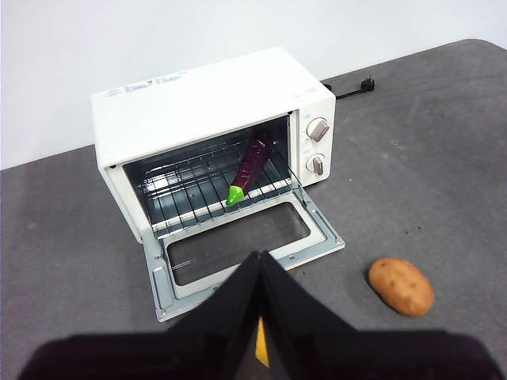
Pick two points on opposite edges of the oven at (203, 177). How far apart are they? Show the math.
True size ≈ 35.4 cm
Edges: (121, 210), (332, 127)
Size in the image = sqrt((332 - 121)^2 + (210 - 127)^2) = 227 px
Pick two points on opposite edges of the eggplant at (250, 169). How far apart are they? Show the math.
True size ≈ 3.5 cm
Edges: (240, 165), (259, 173)
Size in the image = sqrt((259 - 240)^2 + (173 - 165)^2) = 21 px
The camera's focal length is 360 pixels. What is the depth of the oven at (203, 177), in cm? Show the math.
Depth = focal length * true size / size in the image = 360 * 35.4 / 227 = 56.1 cm
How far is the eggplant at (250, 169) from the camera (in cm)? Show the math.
Depth = focal length * true size / size in the image = 360 * 3.5 / 21 = 60.0 cm
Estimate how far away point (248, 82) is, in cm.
59.3
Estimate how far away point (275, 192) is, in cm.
64.5
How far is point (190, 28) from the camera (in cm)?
77.3
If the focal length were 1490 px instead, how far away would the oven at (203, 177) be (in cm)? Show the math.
Depth = focal length * true size / size in the image = 1490 * 35.4 / 227 = 232.4 cm
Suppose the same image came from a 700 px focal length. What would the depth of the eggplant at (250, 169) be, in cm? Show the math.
Depth = focal length * true size / size in the image = 700 * 3.5 / 21 = 116.7 cm
